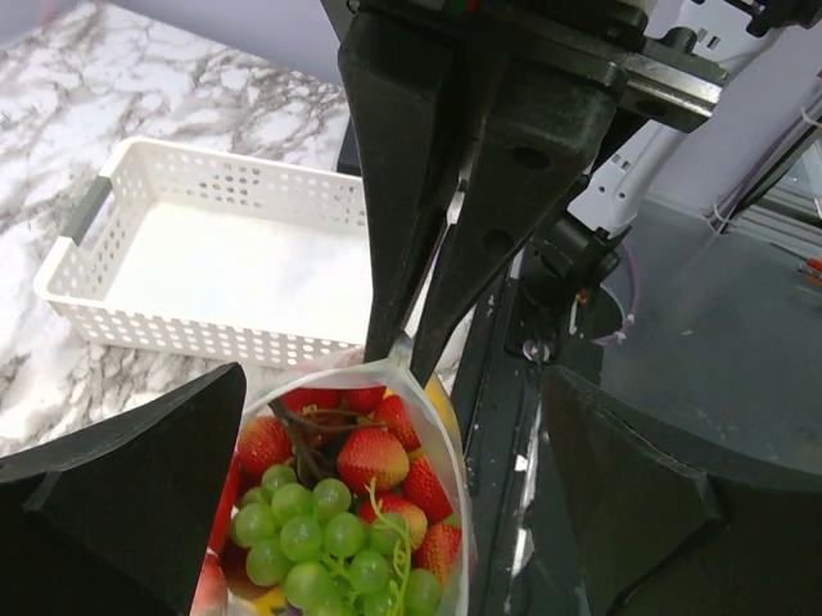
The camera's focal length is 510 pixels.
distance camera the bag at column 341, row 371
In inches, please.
7.1 in
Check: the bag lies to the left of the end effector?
yep
